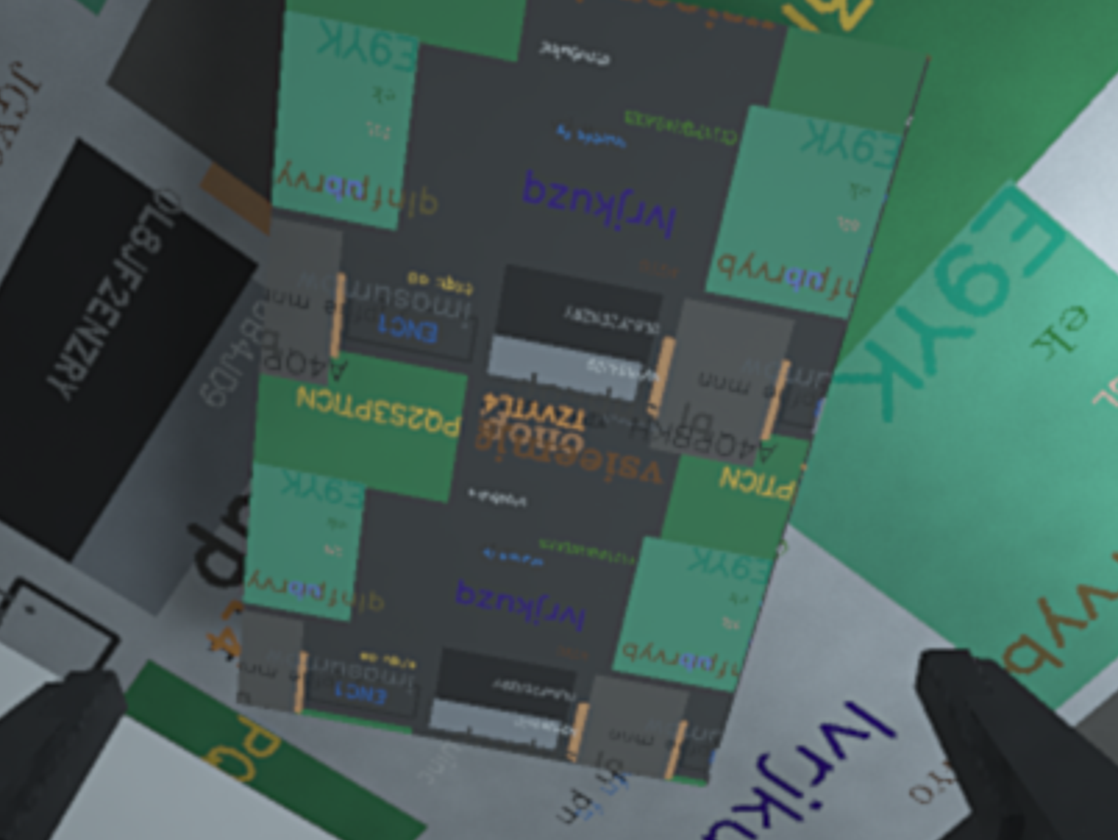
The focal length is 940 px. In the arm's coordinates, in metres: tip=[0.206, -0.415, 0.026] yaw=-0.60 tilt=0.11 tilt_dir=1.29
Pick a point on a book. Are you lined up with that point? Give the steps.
Book: pixel (543, 349)
Spot straight below the gripper: (558, 413)
Error right in the picture ≈ -0.003 m
Error up in the picture ≈ 0.015 m
Picture right, in the arm's axes = (cos(yaw), sin(yaw)) = (cos(-0.60), sin(-0.60)) = (0.825, -0.565)
Picture up, in the arm's axes = (-sin(yaw), cos(yaw)) = (0.565, 0.825)
Move = error right × picture right + error up × picture up = -0.003 × (0.825, -0.565) + 0.015 × (0.565, 0.825) = (0.006, 0.014) m
Goal = tip + move = (0.206, -0.415) + (0.006, 0.014) = (0.212, -0.401) m
Distance to move = √(0.006² + 0.014²) = 0.015 m
Lined up (within 0.02 m)? 0.015 < 0.02, so yes
